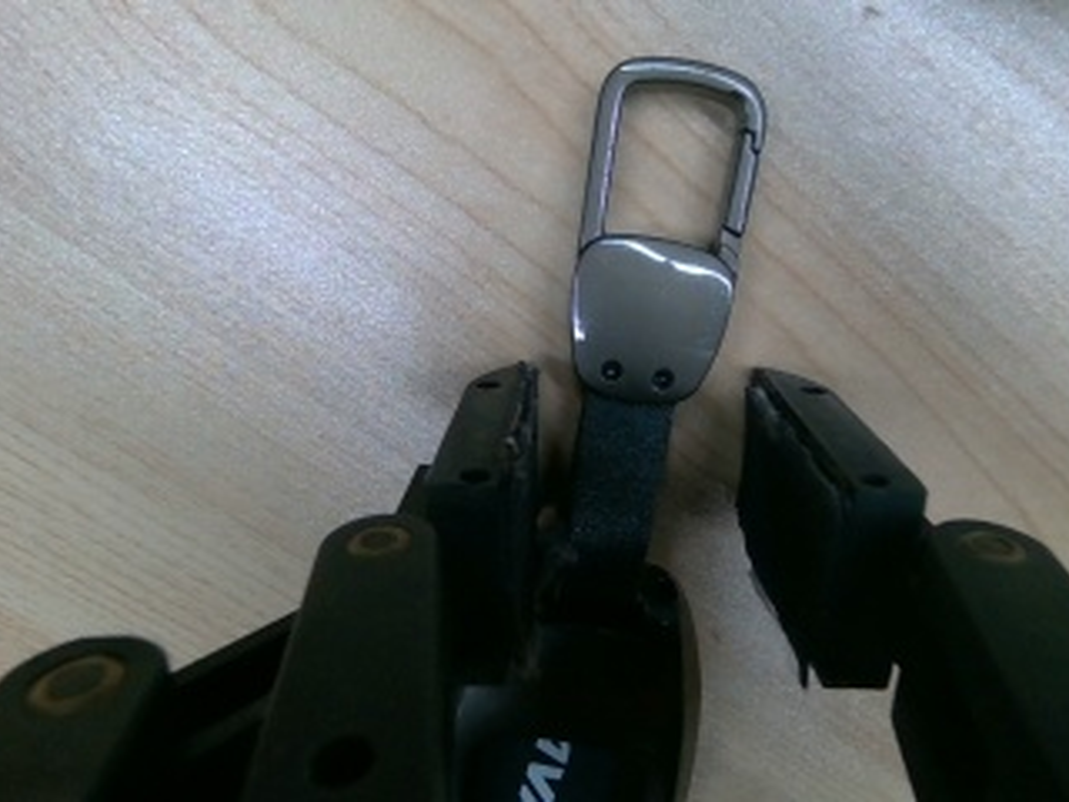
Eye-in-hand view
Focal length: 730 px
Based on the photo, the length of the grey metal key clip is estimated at 43 millimeters.
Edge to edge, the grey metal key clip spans 21 millimeters.
